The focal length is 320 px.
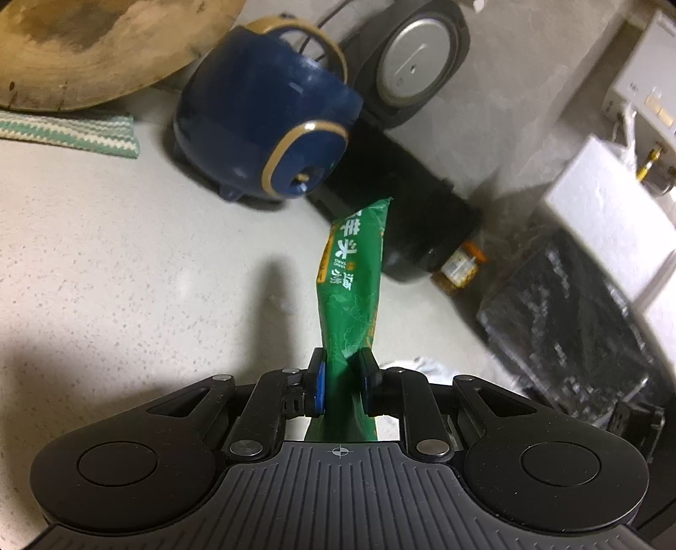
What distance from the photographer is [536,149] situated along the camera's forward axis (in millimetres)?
721

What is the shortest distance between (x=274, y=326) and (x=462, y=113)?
0.704 metres

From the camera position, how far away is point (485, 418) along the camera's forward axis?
6.8 cm

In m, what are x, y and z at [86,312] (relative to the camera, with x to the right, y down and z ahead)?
(-0.147, 0.020, 0.140)

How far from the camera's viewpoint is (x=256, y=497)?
46 millimetres

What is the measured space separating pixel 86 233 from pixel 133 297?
6.9 cm

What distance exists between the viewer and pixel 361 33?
1.436 ft

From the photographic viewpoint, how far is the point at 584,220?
40.7 cm

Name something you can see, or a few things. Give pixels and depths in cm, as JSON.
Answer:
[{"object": "green wrapper", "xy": [353, 296], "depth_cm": 17.6}, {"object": "worktop", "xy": [126, 275], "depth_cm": 18.0}, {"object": "blue appliance", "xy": [261, 127], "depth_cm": 28.0}]

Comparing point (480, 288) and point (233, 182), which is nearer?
point (233, 182)

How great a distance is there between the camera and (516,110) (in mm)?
587

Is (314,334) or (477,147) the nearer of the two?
(314,334)

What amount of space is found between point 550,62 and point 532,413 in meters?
0.872

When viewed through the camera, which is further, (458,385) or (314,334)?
(314,334)

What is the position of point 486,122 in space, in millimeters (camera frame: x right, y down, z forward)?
(358, -378, 630)

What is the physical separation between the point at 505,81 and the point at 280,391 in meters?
0.841

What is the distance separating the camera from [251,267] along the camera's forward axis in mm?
284

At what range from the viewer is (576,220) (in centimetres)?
41.5
